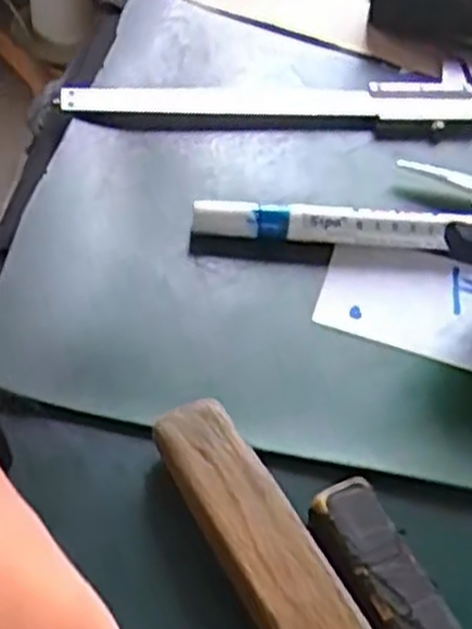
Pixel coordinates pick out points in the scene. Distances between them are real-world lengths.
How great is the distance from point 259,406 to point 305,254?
0.086 meters

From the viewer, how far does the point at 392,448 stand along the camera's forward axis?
11.90 inches

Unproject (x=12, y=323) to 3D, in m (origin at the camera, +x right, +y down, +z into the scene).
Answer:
(-0.089, 0.003, 0.320)

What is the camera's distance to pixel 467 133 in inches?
17.03

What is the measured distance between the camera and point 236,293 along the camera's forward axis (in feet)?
1.149

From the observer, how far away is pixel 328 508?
0.276 metres

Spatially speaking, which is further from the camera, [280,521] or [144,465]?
[144,465]

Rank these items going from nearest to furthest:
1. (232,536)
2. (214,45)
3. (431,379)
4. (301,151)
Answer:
(232,536)
(431,379)
(301,151)
(214,45)

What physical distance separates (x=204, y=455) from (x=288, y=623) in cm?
6.1

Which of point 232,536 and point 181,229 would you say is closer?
point 232,536

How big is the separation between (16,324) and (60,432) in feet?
0.165

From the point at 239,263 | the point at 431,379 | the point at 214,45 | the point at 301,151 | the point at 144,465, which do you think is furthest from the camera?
the point at 214,45

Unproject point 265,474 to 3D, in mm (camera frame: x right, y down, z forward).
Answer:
(10, 54, 275)

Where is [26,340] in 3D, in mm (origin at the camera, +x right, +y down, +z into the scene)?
(-83, 10, 317)

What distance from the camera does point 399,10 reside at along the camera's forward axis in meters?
0.474

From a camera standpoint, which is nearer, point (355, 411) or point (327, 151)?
point (355, 411)

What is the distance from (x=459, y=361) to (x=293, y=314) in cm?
7.0

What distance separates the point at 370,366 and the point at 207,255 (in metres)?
0.088

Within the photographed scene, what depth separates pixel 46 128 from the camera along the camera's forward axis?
40.5 centimetres

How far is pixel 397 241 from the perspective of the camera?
1.202ft

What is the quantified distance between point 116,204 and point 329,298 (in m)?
0.107

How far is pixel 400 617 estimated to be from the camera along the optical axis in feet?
0.837

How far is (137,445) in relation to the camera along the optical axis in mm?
299
